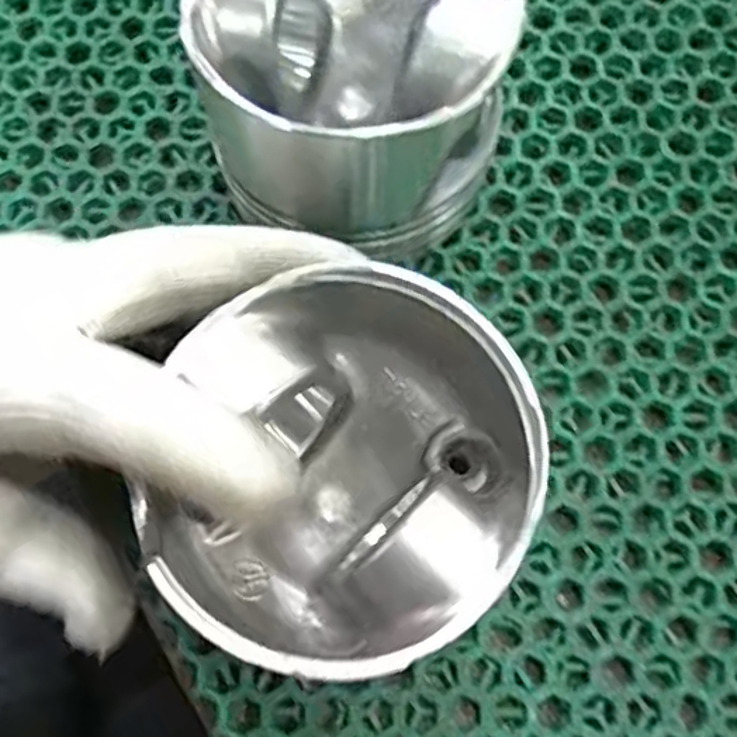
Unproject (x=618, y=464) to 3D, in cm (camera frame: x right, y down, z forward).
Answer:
(7.3, 2.8, 25.1)

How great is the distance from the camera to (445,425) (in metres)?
0.215

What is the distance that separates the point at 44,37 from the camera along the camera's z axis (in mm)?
296

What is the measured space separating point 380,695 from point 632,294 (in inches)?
5.64

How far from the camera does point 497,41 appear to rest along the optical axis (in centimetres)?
21.4

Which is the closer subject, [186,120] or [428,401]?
[428,401]

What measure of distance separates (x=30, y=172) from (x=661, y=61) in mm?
218

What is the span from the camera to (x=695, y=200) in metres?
0.281

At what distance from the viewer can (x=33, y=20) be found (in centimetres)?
29.8

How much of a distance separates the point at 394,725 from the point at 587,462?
0.093 metres

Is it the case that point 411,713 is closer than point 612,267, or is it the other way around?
point 411,713

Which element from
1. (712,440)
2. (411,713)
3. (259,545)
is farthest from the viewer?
(712,440)

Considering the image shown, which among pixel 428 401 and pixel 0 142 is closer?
pixel 428 401

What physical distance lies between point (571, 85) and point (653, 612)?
0.174 m

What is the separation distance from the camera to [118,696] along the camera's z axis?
395mm

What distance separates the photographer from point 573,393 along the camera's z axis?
0.850 ft

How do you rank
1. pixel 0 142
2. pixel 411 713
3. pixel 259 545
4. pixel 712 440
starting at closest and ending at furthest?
pixel 259 545 < pixel 411 713 < pixel 712 440 < pixel 0 142

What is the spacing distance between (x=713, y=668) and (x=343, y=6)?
0.722 ft

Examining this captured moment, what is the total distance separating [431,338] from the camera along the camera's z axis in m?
0.212

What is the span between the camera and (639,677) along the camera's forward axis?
23.3cm

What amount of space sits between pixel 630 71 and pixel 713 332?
0.097 metres

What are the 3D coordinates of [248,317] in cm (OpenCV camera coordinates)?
(-2.7, -1.2, 19.1)

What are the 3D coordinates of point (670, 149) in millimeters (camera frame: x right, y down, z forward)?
(99, -72, 286)
